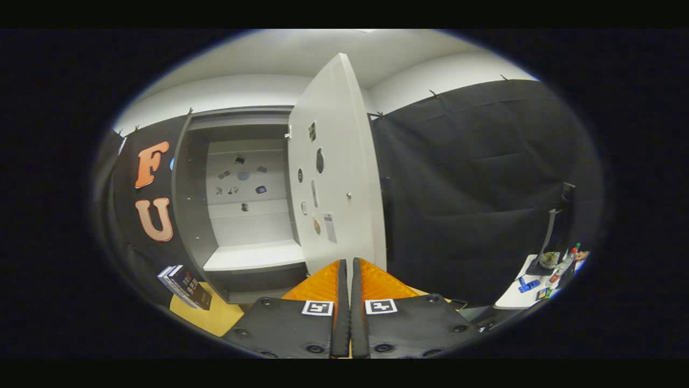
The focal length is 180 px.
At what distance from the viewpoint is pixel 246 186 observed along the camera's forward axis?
63.0 centimetres

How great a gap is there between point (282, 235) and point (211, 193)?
367 mm

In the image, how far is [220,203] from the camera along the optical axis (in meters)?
0.57

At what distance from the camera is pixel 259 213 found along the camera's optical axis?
66.3 cm

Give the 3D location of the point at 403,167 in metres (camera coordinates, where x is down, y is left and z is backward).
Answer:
(-0.270, -0.384, -1.175)

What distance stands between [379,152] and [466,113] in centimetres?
75.0

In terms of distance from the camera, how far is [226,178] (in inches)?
22.87

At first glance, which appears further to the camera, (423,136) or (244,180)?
(423,136)

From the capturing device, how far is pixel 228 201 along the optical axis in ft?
1.93

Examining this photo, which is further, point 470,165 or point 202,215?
point 470,165

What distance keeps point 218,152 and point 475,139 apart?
1.37 metres

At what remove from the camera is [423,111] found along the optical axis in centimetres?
106.3

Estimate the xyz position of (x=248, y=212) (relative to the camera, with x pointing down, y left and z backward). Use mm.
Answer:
(55, 414, -641)

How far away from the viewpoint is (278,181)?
704mm

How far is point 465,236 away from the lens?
0.92 metres

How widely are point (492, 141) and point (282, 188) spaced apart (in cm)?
120.0
